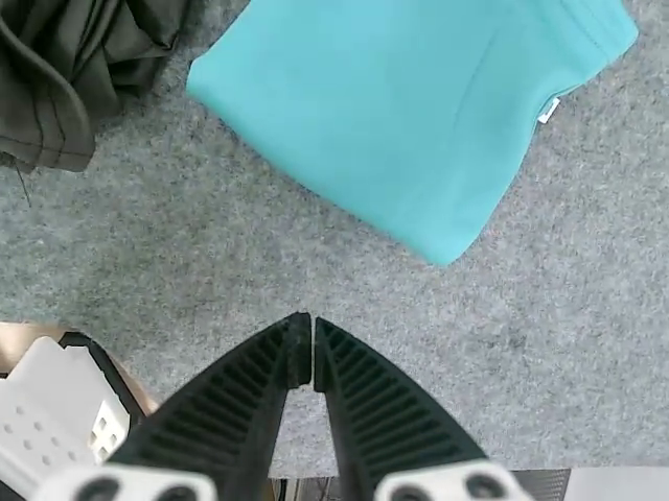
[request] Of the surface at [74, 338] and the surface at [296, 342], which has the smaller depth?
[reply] surface at [296, 342]
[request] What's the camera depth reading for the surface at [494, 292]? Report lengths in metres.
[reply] 0.30
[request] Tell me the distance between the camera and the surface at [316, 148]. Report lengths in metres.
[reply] 0.20
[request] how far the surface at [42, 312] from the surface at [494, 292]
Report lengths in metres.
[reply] 0.25
